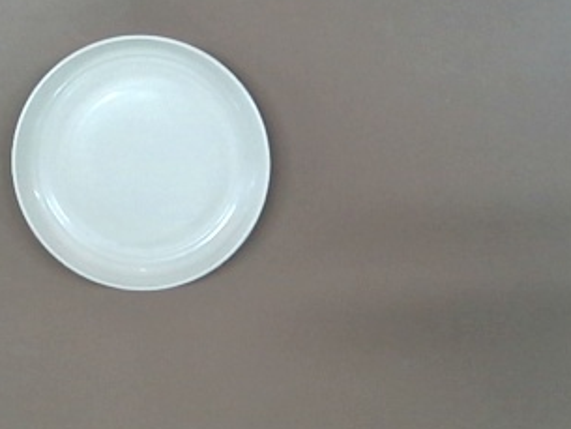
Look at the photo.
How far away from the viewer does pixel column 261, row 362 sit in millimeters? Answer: Around 618 millimeters
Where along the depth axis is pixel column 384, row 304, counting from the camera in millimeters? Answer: Around 618 millimeters
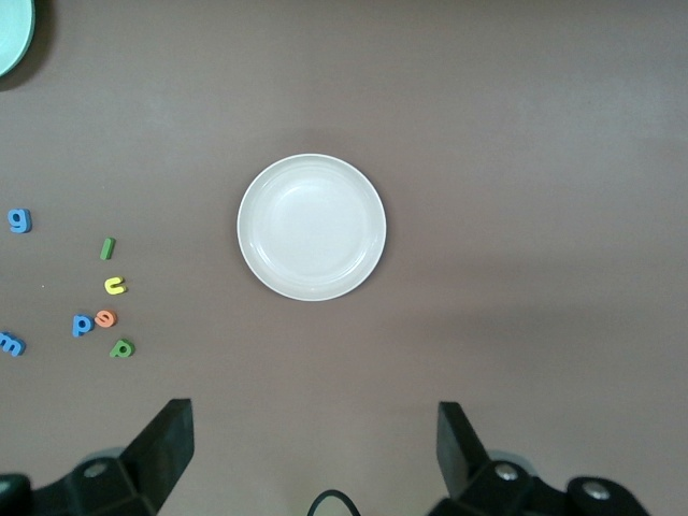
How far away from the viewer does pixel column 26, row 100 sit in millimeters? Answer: Around 547 millimeters
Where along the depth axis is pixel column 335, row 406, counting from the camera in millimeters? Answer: Around 635 millimeters
